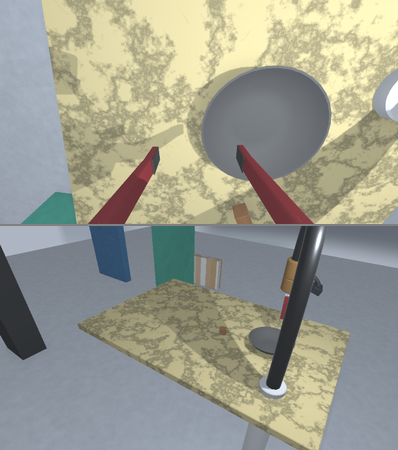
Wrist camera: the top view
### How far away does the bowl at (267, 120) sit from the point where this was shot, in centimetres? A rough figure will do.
25 cm.

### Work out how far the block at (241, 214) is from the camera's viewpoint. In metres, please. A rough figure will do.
0.30 m.

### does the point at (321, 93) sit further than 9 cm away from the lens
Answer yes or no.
Yes.

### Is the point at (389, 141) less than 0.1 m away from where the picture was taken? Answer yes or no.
No.

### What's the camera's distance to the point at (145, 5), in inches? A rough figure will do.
8 in.

